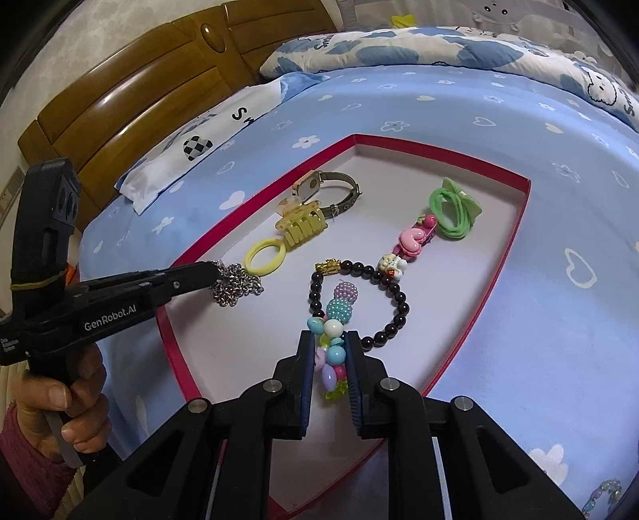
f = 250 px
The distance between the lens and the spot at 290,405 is 3 in.
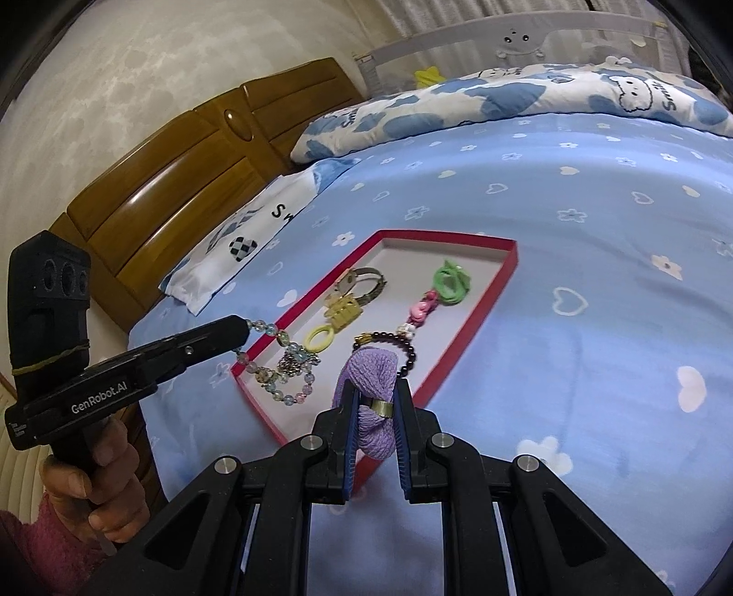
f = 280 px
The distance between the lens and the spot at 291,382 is 11 in.
